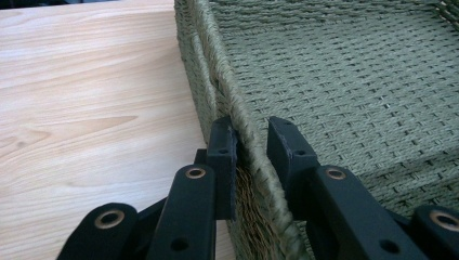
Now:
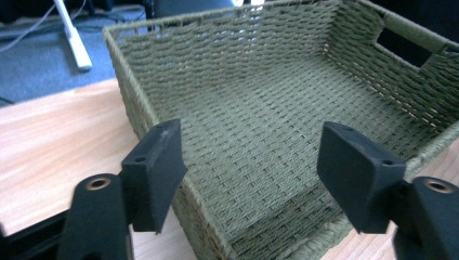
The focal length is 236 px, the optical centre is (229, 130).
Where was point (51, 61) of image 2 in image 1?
out of view
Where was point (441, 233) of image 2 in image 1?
on the gripper
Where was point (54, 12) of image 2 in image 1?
out of view
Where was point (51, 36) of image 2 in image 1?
out of view
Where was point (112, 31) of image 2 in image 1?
out of view
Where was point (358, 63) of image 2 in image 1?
out of view
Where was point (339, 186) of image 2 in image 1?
on the gripper
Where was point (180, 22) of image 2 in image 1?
out of view
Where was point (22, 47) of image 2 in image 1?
out of view
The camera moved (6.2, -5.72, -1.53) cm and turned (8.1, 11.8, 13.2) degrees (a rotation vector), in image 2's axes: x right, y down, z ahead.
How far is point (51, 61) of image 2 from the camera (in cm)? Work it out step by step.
Match in image 1: out of view, so can't triangulate
Estimated depth ≈ 137.9 cm
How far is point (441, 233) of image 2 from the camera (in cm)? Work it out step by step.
Match in image 1: it moves with the camera, so can't triangulate
Estimated depth ≈ 5.1 cm
